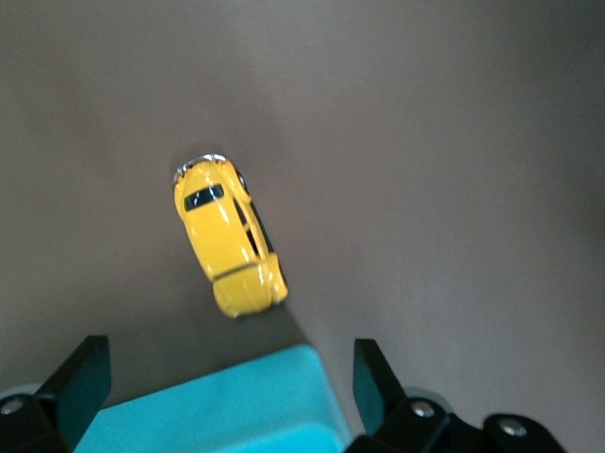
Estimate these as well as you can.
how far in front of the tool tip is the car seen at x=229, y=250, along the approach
9.3 cm
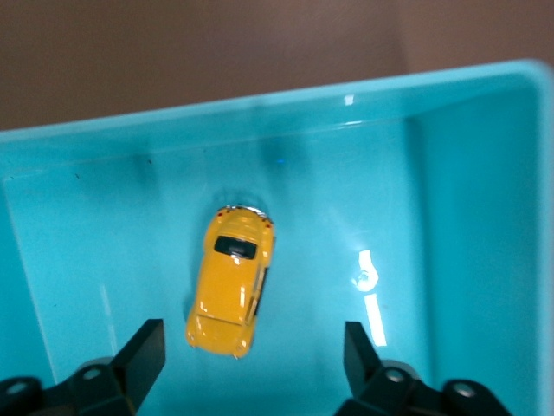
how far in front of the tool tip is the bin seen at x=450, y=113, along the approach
3.0 cm
